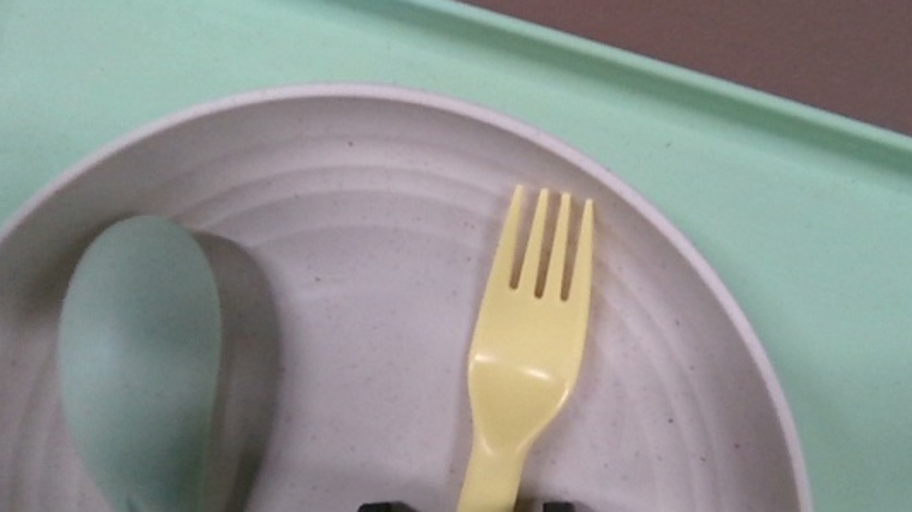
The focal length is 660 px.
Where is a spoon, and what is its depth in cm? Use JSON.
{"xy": [139, 333], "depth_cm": 13.8}
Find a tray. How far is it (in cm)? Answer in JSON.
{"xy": [885, 259], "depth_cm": 15.5}
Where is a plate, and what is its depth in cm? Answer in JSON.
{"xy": [344, 208], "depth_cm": 15.6}
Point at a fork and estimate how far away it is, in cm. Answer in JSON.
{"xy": [534, 310], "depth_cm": 14.5}
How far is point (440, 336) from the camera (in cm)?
15.9
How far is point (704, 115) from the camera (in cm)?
15.7
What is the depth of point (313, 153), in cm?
14.9
